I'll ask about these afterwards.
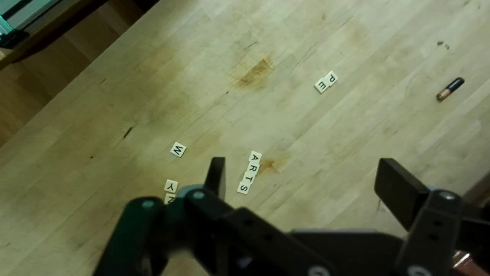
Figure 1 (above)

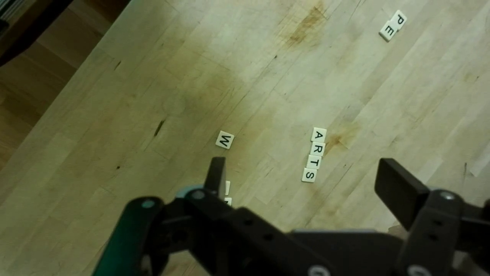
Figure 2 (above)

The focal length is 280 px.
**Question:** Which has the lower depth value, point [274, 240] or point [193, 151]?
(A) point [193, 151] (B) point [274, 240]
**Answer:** B

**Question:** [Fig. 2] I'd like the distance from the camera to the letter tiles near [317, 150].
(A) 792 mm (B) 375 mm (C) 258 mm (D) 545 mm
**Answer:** B

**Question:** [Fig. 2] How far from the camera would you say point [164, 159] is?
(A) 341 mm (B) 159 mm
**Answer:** A

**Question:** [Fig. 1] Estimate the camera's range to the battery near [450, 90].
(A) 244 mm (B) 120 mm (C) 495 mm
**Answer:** C

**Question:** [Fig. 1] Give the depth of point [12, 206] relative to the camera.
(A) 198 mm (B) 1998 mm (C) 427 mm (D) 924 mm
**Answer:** C

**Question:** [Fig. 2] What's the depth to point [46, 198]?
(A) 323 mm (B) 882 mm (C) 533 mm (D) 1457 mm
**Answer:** A

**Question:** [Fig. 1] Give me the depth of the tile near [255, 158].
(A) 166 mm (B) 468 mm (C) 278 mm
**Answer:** B

